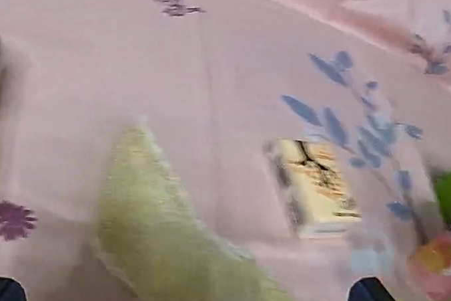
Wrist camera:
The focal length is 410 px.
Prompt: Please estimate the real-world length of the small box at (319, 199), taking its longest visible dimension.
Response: About 7 cm

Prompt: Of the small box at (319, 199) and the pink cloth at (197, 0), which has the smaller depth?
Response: The small box

